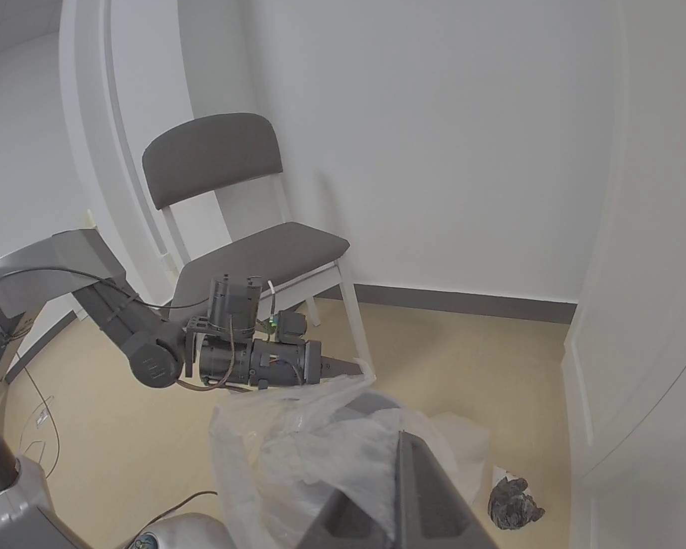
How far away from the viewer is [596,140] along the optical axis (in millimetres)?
438

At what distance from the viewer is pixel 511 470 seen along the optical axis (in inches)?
15.41

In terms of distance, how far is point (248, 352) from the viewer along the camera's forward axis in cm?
27.4

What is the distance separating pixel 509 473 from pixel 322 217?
98.3cm

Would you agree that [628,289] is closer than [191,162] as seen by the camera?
Yes

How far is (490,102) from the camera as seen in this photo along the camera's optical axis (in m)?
0.552

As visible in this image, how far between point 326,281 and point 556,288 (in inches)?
29.18

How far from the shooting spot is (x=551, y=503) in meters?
0.294

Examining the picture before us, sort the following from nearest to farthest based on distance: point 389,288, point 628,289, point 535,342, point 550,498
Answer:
point 628,289
point 550,498
point 535,342
point 389,288

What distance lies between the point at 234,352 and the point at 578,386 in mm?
666

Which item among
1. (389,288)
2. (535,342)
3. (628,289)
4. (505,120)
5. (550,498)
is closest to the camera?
(628,289)

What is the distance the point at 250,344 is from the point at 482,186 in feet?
2.361

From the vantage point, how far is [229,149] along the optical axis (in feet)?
2.259

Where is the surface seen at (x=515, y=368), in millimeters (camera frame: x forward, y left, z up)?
(625, -504, -274)

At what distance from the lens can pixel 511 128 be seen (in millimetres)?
554

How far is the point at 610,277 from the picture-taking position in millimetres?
325

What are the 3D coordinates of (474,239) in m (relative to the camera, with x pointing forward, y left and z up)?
(0.755, -0.415, 0.120)

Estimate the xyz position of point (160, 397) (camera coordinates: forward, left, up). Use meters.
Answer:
(0.865, 0.741, -0.455)

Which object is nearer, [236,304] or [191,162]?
[236,304]

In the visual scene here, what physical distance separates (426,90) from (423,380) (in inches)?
32.82

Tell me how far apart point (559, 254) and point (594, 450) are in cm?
57.8

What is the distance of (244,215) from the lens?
0.912 m
